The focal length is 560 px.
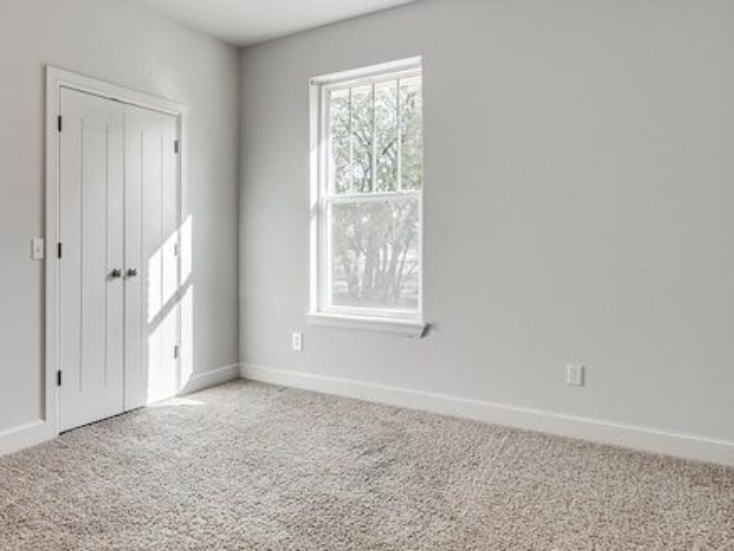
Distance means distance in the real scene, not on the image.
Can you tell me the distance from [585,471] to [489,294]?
110 centimetres

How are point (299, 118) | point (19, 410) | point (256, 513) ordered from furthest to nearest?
1. point (299, 118)
2. point (19, 410)
3. point (256, 513)

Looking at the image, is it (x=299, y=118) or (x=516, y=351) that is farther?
(x=299, y=118)

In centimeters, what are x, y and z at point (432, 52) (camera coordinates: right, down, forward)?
(42, -147, 366)

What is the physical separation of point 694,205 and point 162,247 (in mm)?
3224

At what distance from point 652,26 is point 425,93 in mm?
1305

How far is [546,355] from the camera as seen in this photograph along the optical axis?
3.43 metres

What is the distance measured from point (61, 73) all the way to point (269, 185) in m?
1.73

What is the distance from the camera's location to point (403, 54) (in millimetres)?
3755

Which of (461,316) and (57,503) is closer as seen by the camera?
(57,503)

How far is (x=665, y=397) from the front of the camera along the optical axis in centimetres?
315

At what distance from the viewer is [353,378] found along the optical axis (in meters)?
4.10

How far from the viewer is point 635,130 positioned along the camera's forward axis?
10.2ft

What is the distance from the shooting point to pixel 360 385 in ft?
13.3

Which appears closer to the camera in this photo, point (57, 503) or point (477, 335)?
point (57, 503)

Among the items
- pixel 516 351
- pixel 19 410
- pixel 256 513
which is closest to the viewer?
pixel 256 513

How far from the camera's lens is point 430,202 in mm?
3728

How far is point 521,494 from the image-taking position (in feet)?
8.68

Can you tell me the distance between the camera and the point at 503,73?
11.3 ft

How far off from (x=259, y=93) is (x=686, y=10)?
289 centimetres

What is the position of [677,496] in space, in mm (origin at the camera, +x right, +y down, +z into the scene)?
(1343, 953, 2667)

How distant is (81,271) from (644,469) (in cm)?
322

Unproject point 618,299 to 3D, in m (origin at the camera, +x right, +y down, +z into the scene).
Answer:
(1.36, 0.12, 3.22)
